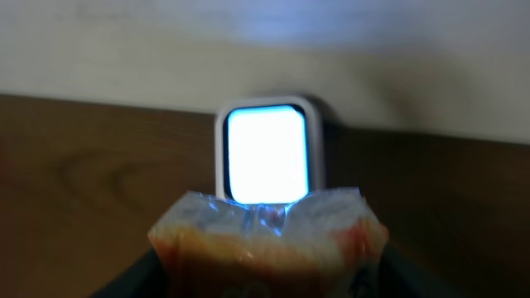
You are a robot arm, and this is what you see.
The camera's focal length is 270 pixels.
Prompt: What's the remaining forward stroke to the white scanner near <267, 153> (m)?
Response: 0.123 m

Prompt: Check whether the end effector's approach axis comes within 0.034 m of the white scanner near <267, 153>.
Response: Yes

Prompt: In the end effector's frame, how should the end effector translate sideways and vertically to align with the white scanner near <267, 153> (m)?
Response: Right 0.003 m, then down 0.023 m

